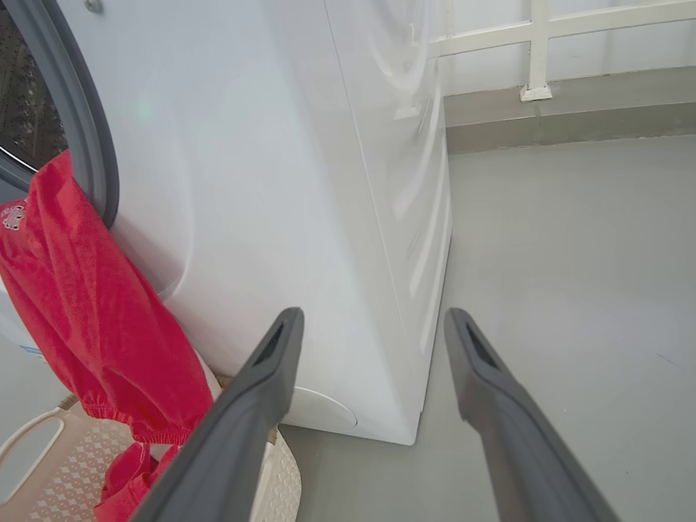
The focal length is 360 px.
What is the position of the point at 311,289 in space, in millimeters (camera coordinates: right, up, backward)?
(-23, -18, -228)

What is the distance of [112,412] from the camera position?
12.57 inches

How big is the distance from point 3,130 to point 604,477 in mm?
690

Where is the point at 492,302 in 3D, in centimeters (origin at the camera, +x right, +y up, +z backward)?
(20.8, -5.9, -50.4)

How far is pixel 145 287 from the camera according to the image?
0.274m

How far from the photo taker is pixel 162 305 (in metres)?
0.284

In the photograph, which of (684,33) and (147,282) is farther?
(684,33)

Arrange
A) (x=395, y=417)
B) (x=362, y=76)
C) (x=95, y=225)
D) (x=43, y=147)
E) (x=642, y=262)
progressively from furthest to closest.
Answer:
(x=642, y=262) → (x=43, y=147) → (x=395, y=417) → (x=95, y=225) → (x=362, y=76)

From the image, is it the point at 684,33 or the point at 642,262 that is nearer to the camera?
the point at 642,262

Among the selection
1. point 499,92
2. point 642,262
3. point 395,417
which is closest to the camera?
point 395,417

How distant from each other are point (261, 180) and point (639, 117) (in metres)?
0.869

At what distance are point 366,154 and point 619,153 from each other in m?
0.728

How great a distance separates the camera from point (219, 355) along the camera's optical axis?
0.332 m

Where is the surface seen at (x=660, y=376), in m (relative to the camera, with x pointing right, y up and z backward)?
(0.339, -0.126, -0.366)

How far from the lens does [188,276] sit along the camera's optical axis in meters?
0.258

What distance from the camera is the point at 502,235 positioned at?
1.979 ft

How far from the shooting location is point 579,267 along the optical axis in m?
0.508

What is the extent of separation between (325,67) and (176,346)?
0.233 metres

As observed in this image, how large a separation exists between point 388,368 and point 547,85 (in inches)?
33.26

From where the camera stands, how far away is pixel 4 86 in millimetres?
391

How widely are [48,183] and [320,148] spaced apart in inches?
8.46

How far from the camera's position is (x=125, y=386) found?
0.277 metres

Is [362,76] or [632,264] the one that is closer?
[362,76]
